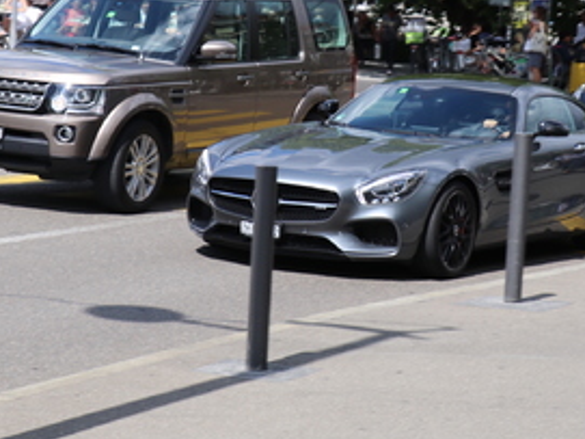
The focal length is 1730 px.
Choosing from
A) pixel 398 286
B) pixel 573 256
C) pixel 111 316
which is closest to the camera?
pixel 111 316

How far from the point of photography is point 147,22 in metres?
14.7

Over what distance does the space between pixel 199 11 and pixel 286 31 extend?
1.31 m

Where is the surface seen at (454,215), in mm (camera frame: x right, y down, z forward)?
(1074, -29, 11486)

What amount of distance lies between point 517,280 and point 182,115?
4.84m

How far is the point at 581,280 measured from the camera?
11.5 metres

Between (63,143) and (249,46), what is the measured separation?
2596 millimetres

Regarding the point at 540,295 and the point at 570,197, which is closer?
the point at 540,295

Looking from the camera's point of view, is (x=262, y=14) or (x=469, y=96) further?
(x=262, y=14)

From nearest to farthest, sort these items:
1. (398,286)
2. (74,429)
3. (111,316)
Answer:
(74,429) → (111,316) → (398,286)

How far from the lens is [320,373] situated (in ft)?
25.6

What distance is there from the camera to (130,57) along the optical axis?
1429cm

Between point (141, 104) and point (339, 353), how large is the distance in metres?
5.73

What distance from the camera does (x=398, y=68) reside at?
41.1 meters

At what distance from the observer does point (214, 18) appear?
1479 cm

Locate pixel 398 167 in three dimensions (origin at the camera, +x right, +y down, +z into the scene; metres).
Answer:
(0.69, -0.34, 11.26)

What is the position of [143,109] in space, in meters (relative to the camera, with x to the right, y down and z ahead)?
(-1.19, -0.88, 13.77)

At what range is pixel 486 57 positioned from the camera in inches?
1414

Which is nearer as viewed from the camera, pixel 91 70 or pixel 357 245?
pixel 357 245

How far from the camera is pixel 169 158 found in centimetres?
1425

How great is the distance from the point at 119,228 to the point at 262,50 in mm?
3024

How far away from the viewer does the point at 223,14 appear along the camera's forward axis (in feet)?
48.9

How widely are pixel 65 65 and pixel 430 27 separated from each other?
124 ft
